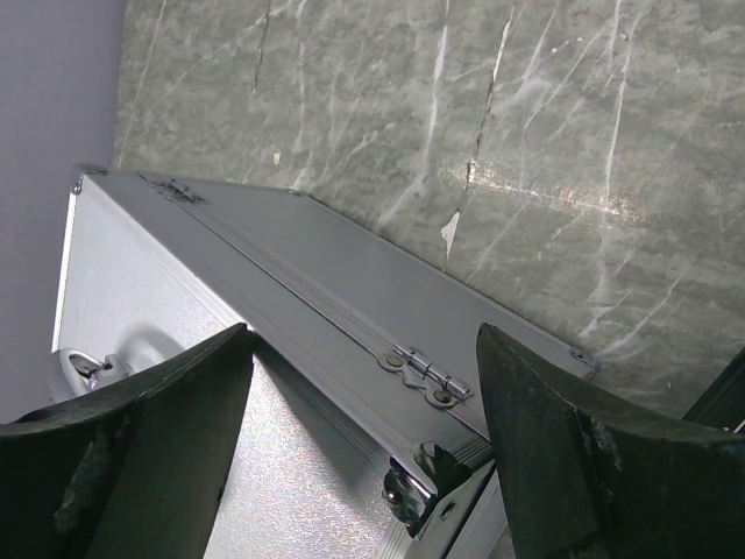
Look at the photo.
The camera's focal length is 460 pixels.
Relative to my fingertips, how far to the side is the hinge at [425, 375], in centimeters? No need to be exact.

2 centimeters to the right

